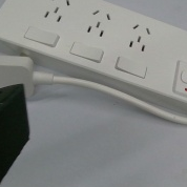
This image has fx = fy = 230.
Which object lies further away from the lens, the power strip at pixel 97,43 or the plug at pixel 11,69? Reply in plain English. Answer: The power strip.
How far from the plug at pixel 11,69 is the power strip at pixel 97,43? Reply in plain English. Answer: Looks like 3.2 inches.
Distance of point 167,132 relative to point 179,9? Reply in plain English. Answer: About 6.6 inches.
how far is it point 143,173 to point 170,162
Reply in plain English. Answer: About 1.1 inches apart.
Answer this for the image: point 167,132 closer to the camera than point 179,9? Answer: yes
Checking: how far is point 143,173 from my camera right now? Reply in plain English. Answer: Its depth is about 7.9 inches.
